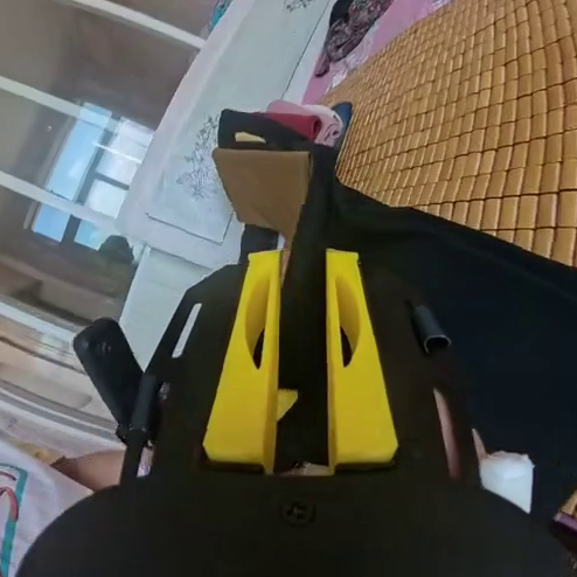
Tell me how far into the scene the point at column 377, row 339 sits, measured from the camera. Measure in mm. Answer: I'd estimate 82 mm.
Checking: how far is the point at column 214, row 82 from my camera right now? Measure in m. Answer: Roughly 1.173 m.
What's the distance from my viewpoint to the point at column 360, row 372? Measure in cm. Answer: 7.5 cm, roughly.
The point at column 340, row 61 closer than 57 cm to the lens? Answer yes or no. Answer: No
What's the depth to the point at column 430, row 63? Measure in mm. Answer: I'd say 509 mm.
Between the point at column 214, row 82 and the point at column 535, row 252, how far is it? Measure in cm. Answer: About 134.6 cm apart.
